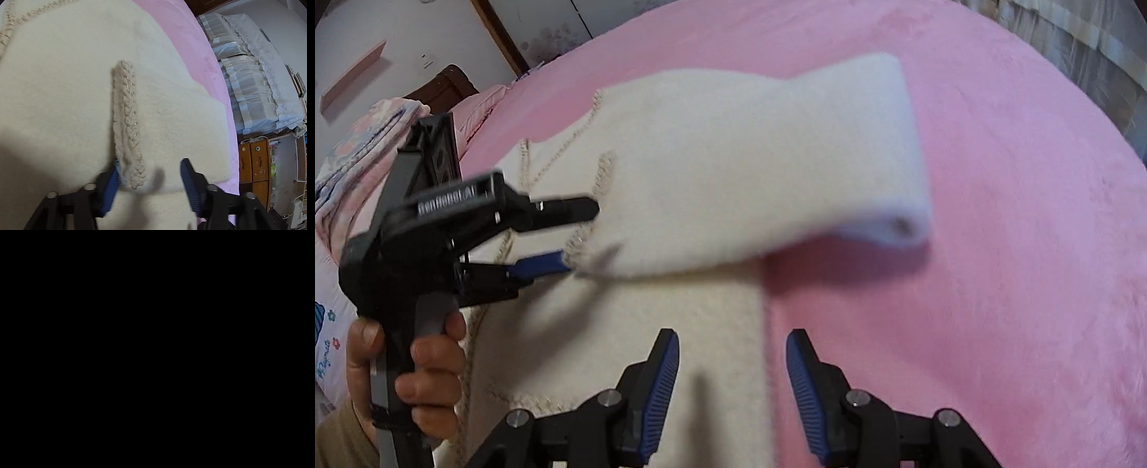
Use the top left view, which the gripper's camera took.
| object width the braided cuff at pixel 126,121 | 2.4 cm |
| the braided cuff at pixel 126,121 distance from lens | 12.4 cm |
